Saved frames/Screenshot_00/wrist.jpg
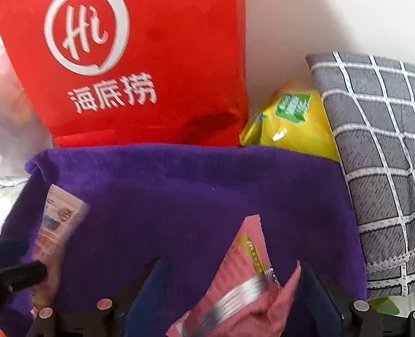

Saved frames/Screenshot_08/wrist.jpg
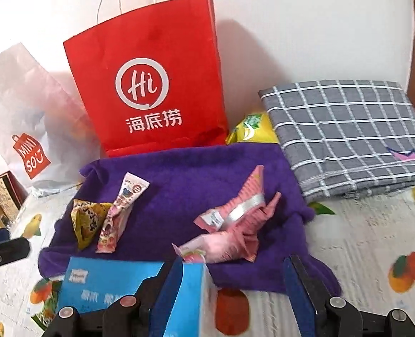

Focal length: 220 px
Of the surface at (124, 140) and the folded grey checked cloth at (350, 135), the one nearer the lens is the folded grey checked cloth at (350, 135).
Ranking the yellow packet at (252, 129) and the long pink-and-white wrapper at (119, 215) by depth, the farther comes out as the yellow packet.
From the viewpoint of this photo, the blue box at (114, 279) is 0.166 meters away.
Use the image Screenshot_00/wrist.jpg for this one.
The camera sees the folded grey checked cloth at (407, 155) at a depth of 0.134 meters.
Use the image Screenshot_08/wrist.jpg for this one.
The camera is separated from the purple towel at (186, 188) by 0.327 meters.
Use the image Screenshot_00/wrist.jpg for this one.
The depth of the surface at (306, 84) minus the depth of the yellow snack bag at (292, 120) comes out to 0.030 meters.
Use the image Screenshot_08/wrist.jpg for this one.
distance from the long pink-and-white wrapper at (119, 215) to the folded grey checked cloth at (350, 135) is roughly 0.378 meters
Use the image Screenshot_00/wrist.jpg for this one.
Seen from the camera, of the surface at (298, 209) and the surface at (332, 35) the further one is the surface at (332, 35).
